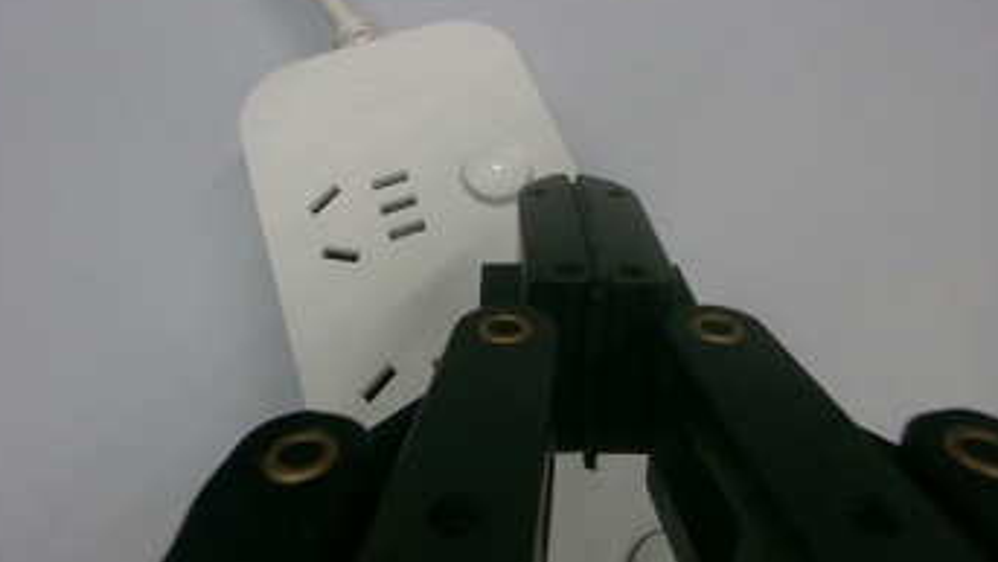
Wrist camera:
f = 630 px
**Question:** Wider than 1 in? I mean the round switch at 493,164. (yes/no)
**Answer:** no

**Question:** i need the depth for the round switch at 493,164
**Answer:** 5.5 in

